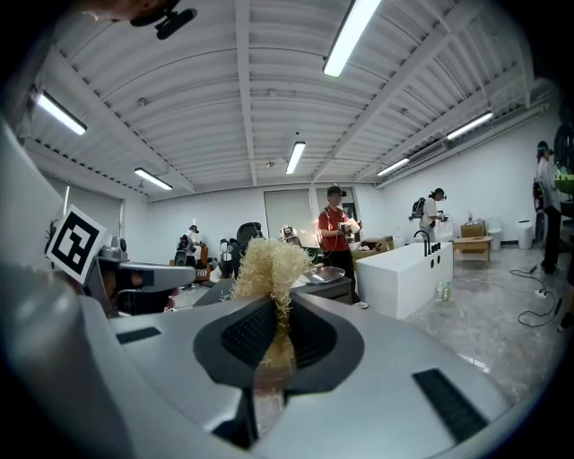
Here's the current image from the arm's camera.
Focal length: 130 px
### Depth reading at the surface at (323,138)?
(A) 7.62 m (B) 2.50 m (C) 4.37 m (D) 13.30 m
(B)

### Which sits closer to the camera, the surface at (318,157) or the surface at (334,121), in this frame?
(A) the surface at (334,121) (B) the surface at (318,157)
(A)

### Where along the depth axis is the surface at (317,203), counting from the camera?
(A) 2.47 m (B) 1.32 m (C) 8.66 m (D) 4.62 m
(D)

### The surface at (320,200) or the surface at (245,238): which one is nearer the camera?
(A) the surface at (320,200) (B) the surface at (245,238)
(B)

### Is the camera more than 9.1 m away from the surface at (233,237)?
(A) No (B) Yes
(A)

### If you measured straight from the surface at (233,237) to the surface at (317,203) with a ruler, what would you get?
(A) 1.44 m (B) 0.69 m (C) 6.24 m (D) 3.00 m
(D)

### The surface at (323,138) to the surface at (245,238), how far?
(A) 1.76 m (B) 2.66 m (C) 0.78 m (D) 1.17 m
(B)

